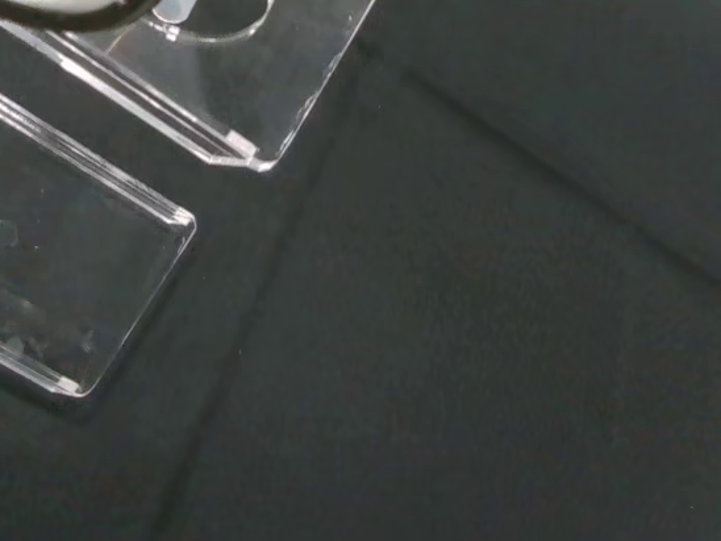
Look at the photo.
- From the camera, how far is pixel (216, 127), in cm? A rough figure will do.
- ~18 centimetres
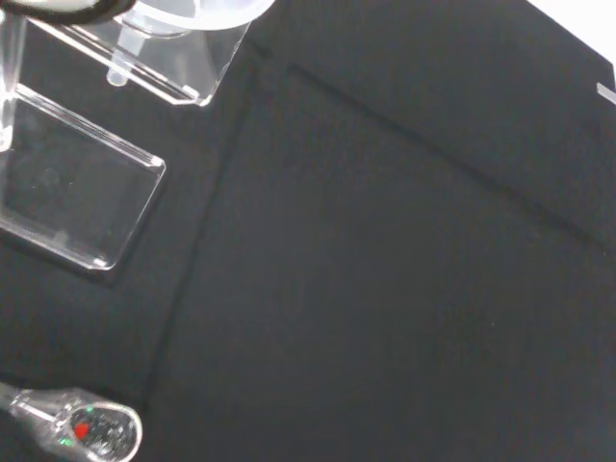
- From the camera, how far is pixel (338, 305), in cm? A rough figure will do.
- ~47 centimetres
